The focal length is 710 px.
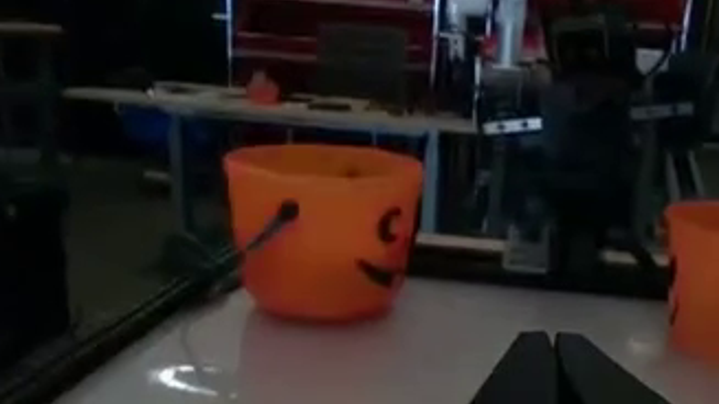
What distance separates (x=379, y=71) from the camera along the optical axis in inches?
141.51

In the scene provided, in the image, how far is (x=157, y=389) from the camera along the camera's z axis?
529 millimetres

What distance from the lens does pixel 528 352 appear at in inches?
3.77

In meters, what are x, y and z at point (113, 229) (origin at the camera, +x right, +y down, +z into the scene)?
(-1.165, 0.142, 3.735)

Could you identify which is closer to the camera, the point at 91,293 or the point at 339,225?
the point at 339,225

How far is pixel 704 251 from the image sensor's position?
539 millimetres

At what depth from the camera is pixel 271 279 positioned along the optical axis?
62.3cm

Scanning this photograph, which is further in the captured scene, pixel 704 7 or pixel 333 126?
pixel 704 7

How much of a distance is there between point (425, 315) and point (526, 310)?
0.331 feet

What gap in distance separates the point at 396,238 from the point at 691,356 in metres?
0.28

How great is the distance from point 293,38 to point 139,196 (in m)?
1.30

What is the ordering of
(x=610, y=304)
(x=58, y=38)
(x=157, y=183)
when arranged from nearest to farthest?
1. (x=610, y=304)
2. (x=58, y=38)
3. (x=157, y=183)

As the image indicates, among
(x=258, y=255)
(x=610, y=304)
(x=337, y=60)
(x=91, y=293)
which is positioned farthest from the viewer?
(x=337, y=60)

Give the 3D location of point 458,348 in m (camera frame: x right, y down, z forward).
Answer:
(0.083, 0.123, 0.590)

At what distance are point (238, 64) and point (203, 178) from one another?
678 millimetres

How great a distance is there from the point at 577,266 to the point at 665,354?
166 millimetres

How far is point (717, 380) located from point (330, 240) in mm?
335

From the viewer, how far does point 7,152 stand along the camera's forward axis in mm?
3953

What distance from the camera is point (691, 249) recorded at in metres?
0.55

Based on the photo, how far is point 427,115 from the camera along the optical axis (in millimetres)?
3023

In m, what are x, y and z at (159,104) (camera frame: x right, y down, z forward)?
(-0.816, -0.404, 3.235)

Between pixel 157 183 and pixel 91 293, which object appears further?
pixel 157 183

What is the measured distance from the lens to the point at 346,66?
3636 mm
